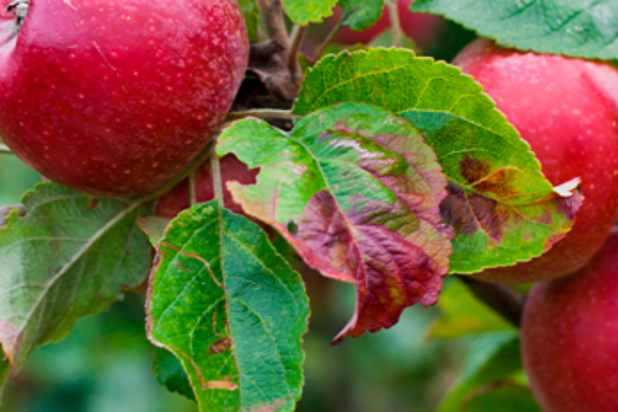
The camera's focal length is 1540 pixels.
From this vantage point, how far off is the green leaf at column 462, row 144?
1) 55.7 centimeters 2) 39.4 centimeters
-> 2
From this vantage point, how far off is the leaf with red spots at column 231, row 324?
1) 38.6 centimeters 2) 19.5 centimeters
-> 1
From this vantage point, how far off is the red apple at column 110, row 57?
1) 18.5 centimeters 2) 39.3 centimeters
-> 2
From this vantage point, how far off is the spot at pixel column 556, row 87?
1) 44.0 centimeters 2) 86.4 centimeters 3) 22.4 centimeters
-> 1
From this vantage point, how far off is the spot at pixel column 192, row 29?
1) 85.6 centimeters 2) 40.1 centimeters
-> 2
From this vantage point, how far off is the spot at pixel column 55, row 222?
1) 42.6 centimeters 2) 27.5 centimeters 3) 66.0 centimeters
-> 1
